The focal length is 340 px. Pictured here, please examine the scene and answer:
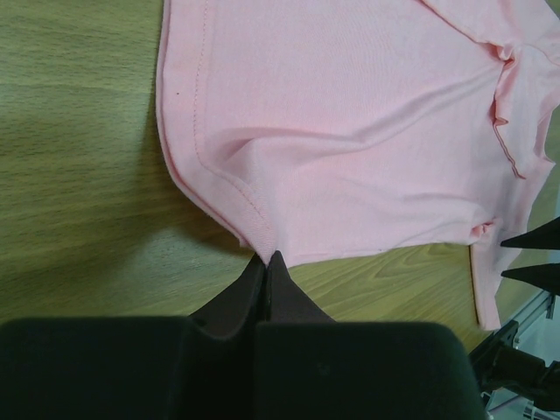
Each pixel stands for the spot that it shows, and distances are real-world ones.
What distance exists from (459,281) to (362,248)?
0.220m

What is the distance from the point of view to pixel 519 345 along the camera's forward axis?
2.106ft

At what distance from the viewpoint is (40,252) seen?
14.0 cm

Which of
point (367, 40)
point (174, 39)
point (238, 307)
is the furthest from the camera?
point (367, 40)

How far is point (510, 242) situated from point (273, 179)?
0.413 metres

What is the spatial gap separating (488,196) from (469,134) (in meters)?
0.101

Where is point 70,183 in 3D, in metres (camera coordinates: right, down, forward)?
(-0.089, -0.013, 0.143)

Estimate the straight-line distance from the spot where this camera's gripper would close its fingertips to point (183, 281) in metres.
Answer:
0.061

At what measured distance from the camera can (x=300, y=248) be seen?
231 millimetres

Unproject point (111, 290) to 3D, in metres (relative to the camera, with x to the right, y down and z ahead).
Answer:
(-0.081, 0.035, 0.161)

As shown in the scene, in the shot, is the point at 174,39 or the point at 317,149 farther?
the point at 317,149

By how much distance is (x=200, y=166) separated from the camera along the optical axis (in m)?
0.172

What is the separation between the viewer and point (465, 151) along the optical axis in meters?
0.363

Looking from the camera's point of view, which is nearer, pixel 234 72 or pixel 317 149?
pixel 234 72

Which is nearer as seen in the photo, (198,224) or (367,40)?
(198,224)

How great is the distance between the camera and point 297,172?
219 millimetres

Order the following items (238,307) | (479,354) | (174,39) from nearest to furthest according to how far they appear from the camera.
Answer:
(238,307), (174,39), (479,354)

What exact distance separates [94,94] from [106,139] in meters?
0.019

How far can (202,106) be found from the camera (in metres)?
0.173

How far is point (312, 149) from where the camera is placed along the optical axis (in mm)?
220

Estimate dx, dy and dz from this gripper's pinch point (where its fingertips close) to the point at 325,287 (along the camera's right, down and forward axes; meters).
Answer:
(0.039, 0.039, 0.110)

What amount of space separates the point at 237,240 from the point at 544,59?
1.690 ft

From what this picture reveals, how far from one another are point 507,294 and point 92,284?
609mm

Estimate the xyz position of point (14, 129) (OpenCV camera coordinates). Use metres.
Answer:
(-0.102, -0.033, 0.128)

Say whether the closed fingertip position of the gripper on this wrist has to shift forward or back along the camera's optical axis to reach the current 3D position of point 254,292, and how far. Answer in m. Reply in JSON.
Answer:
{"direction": "back", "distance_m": 0.053}

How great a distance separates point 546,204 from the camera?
1.983 ft

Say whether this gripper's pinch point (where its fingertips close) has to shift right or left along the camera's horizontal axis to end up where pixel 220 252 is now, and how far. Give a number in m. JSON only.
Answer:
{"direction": "left", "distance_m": 0.029}
